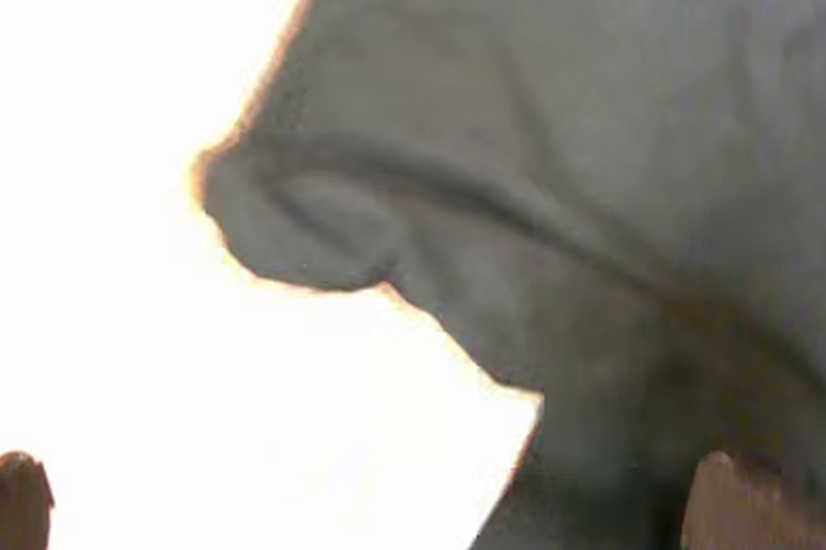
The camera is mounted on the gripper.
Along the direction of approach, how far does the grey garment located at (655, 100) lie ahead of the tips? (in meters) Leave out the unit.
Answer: 0.10
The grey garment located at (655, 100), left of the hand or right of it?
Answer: right
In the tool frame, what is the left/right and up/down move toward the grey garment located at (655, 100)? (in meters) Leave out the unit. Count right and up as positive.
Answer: 0.07, 0.03
